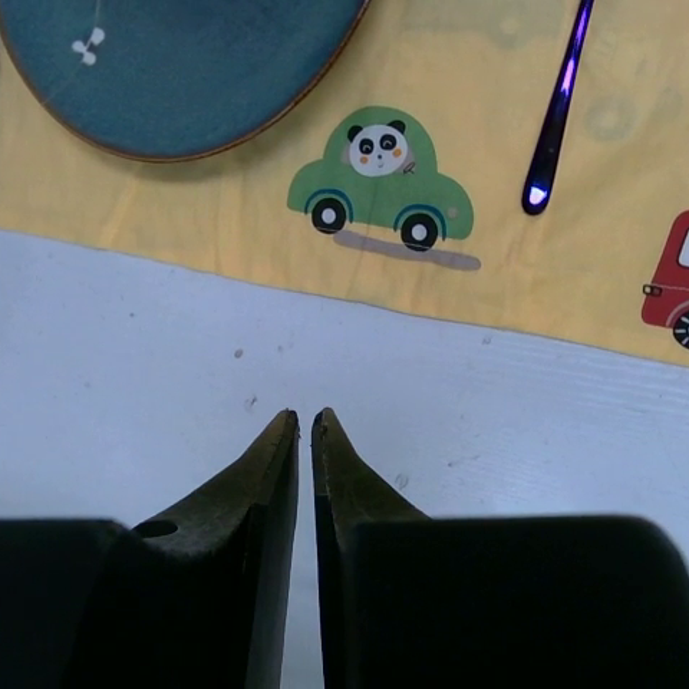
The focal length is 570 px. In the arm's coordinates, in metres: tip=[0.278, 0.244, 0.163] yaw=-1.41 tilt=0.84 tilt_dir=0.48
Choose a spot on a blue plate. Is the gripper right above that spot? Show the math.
Blue plate: pixel (155, 79)
Spot straight below the gripper: (409, 363)
Gap right in the image ≈ -0.123 m
Gap up in the image ≈ 0.143 m
Image right, in the arm's axes = (cos(yaw), sin(yaw)) = (cos(-1.41), sin(-1.41)) = (0.160, -0.987)
Image up, in the arm's axes = (-sin(yaw), cos(yaw)) = (0.987, 0.160)
Move = gap right * image right + gap up * image up = -0.123 * (0.160, -0.987) + 0.143 * (0.987, 0.160) = (0.121, 0.144) m
Target = tip + move = (0.278, 0.244) + (0.121, 0.144) = (0.399, 0.388) m
Distance to move = sqrt(0.121^2 + 0.144^2) = 0.188 m
Lined up (within 0.02 m)? 0.188 >= 0.02, so no
